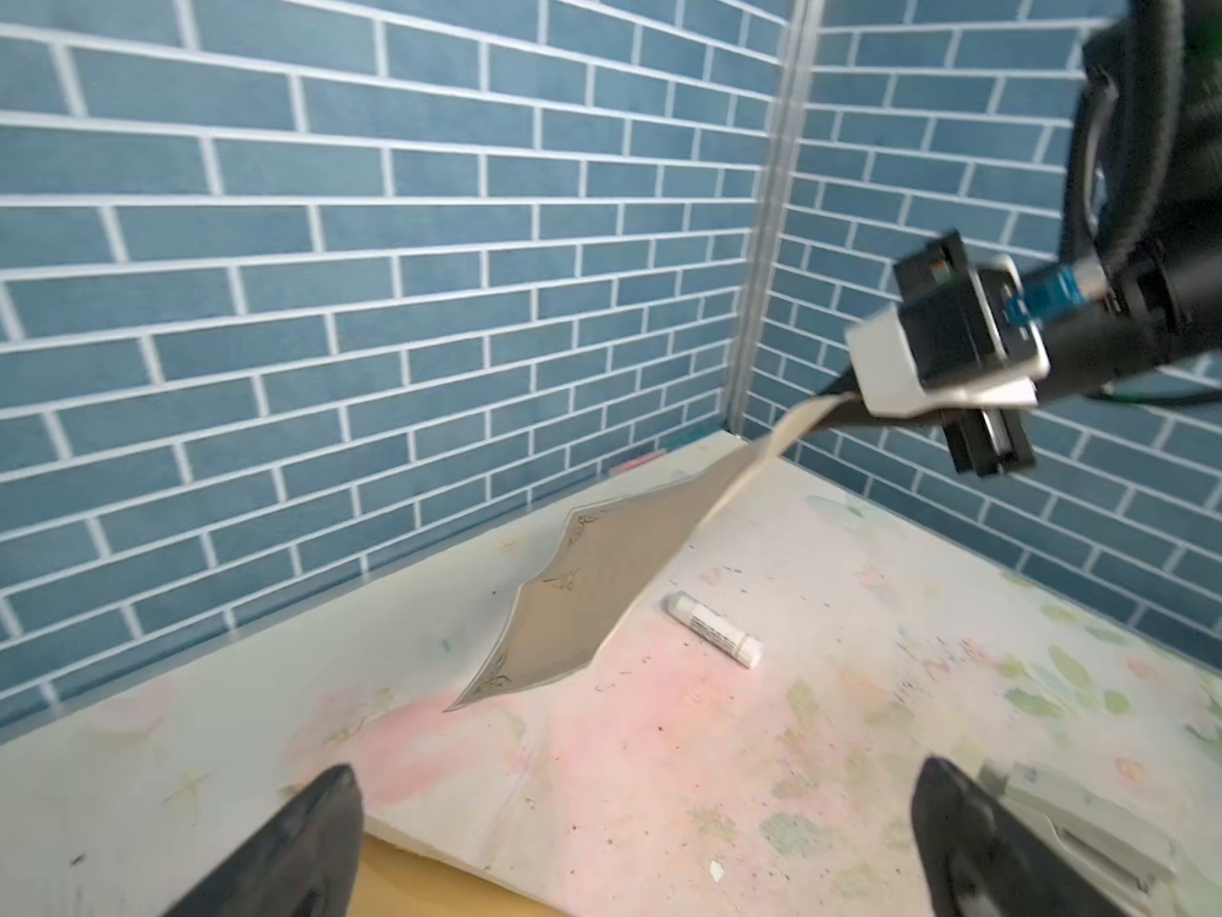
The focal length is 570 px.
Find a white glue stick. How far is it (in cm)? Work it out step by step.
Location: (714, 628)
Edges: (667, 596), (759, 659)
Span in pixels = sqrt((759 - 667)**2 + (659 - 596)**2) = 112 px
True span ~ 10.5 cm
Depth = focal length * true span / span in pixels = 570 * 10.5 / 112 = 53.4 cm
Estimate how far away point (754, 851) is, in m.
0.404
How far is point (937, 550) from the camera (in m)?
0.735
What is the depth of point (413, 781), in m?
0.421
